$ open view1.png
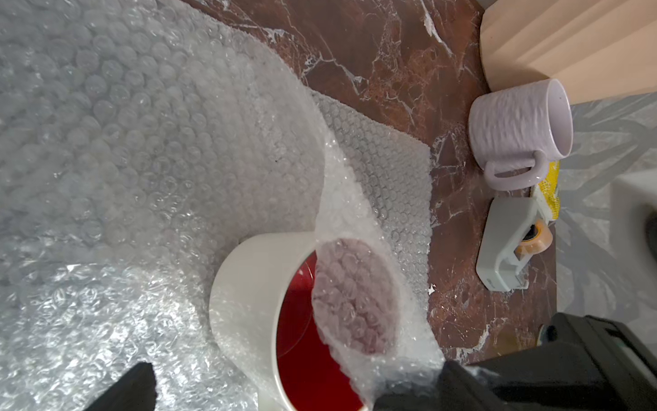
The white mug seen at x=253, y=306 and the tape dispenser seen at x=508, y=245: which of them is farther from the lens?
the tape dispenser
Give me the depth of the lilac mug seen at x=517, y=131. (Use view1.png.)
384 mm
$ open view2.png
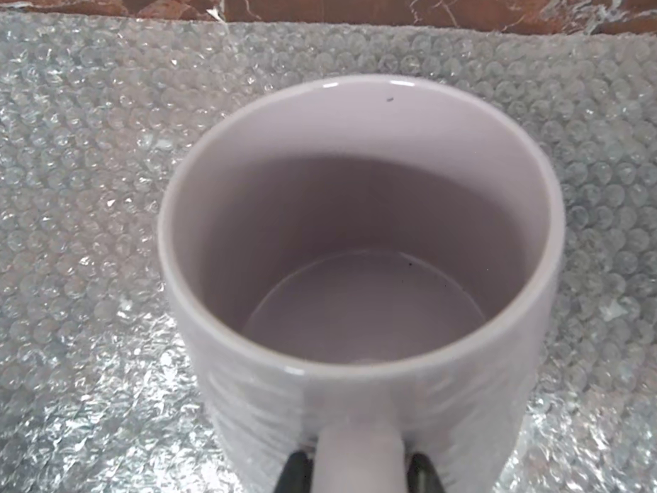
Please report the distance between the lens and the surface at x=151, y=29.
238 mm
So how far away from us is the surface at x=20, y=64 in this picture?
237 mm
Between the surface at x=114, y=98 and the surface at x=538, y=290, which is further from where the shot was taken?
the surface at x=114, y=98
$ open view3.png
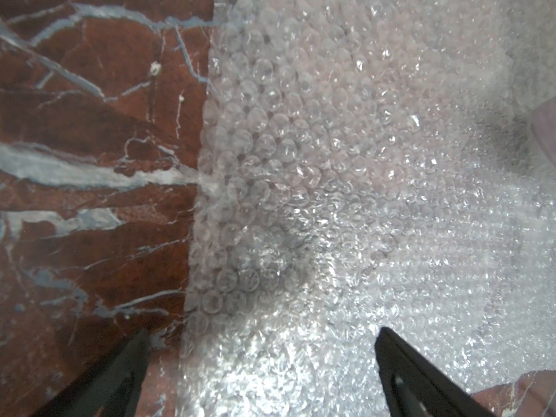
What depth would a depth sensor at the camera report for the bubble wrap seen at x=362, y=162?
130 mm
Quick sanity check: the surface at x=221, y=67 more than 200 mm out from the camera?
no
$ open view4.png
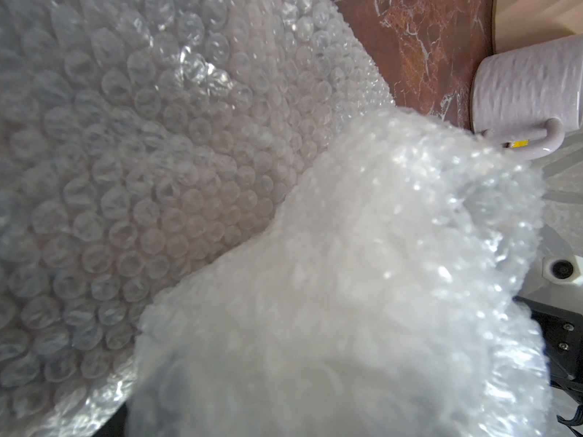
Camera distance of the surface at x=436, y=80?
253 mm
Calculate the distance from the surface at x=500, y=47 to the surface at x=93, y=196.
474 mm
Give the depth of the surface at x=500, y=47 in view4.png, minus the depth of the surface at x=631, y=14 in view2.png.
123 mm
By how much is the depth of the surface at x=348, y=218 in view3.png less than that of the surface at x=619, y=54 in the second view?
88 mm
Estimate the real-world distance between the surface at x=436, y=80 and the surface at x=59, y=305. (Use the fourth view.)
321 mm
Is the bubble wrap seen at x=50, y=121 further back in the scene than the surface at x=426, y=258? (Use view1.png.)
no
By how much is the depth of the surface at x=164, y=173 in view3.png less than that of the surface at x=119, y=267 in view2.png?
137 mm
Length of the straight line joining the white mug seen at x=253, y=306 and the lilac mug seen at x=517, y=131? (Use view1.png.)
375 mm
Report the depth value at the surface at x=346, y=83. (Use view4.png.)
156 mm
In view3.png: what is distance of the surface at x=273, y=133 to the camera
107 mm
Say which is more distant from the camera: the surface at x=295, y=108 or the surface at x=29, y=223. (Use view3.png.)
the surface at x=295, y=108
